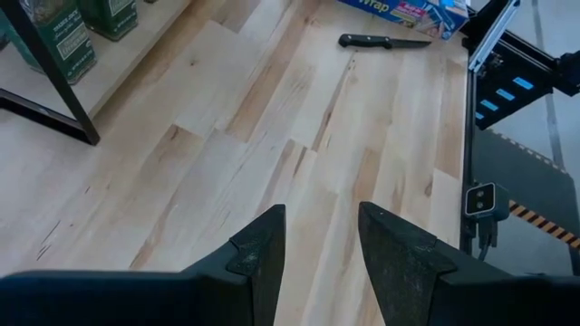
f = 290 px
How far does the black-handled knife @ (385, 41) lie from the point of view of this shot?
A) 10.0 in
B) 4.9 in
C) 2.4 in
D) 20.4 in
D)
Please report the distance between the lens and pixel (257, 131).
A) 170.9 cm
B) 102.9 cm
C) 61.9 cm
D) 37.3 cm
D)
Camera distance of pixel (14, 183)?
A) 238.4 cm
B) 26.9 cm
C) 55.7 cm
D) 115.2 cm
B)
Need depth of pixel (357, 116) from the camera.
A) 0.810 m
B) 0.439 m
B)
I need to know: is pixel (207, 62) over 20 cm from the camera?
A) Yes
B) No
A)
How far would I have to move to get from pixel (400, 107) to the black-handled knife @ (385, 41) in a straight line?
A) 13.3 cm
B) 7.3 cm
A)
